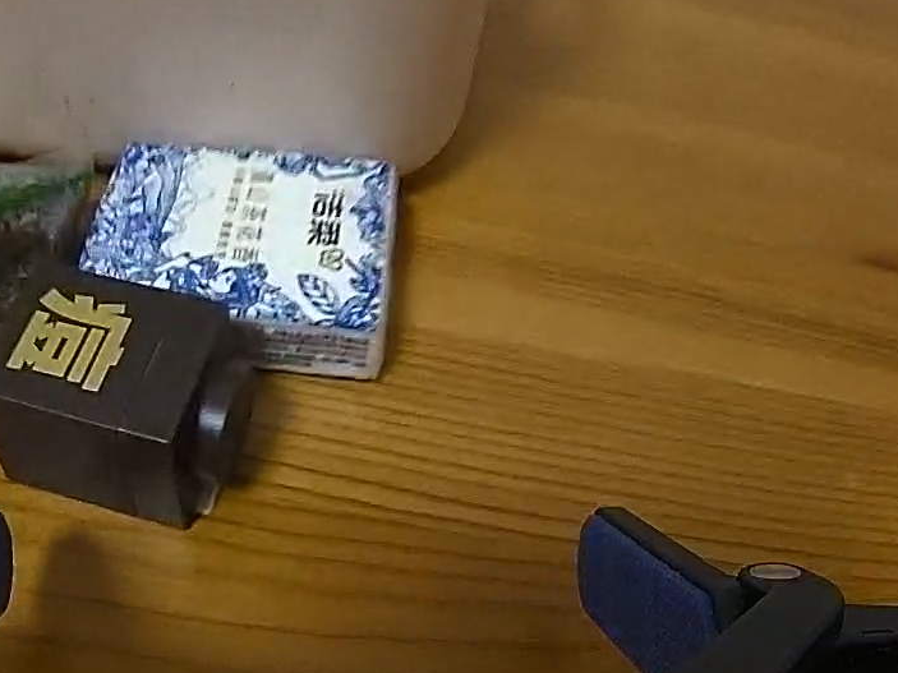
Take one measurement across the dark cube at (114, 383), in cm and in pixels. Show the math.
Actual span ≈ 4.0 cm
Opposite edges: (85, 501), (139, 285)
Apparent span = √((139 − 85)² + (501 − 285)²) = 223 px
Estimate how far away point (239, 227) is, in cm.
18.8
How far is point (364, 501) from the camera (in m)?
0.173
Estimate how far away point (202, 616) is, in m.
0.157
